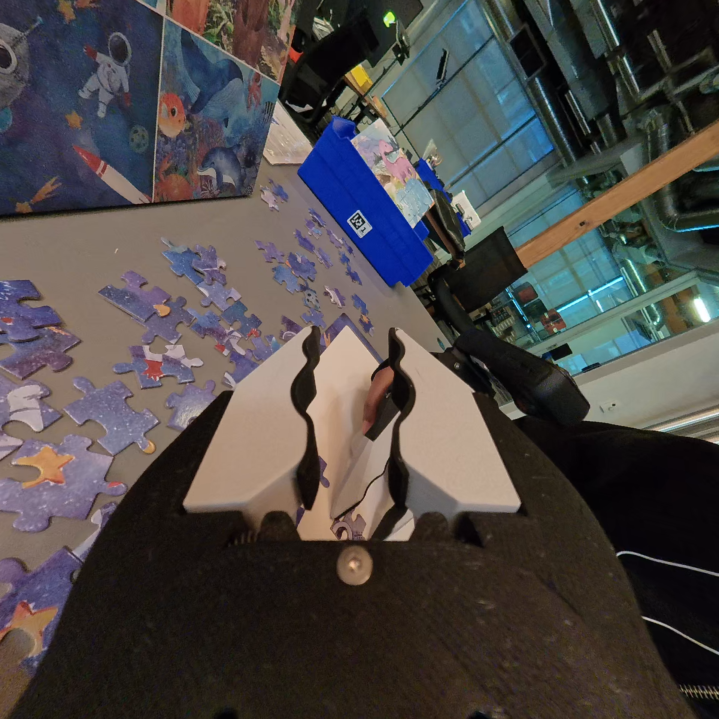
From point [525, 532], how far is the picture box located at [117, 97] in centimetres? Roughly is fine. Answer in JSON. -> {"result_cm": 28}
What's the camera depth reading for point [645, 510] in centimetres? Roughly is fine. Answer in JSON. -> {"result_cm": 27}
How much distance separates the camera from the picture box located at [117, 97] in centimetres? Roughly is fine. Answer in JSON. -> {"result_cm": 17}
How far off is the blue bin located at [361, 218] from whoever took this picture in centimetres? Roughly is fine. Answer in JSON. -> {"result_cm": 54}
in the picture how much farther away point [268, 169] is than point [355, 469]
Answer in centimetres. Roughly is fine. Answer in JSON. -> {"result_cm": 21}
